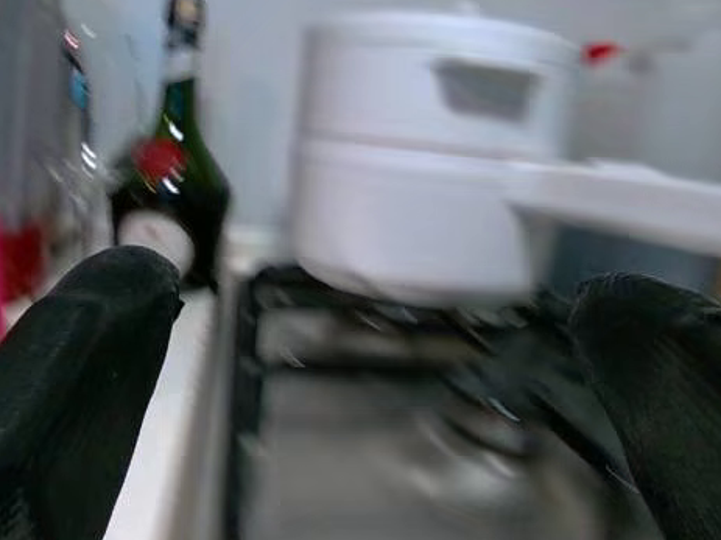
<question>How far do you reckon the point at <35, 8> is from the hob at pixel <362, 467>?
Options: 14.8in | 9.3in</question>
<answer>14.8in</answer>
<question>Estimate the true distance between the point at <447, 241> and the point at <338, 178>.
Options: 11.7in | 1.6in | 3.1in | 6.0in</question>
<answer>3.1in</answer>
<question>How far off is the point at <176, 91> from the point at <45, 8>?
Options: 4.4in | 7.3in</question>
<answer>4.4in</answer>
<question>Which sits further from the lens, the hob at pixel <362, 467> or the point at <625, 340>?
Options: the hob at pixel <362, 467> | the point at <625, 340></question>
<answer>the hob at pixel <362, 467></answer>
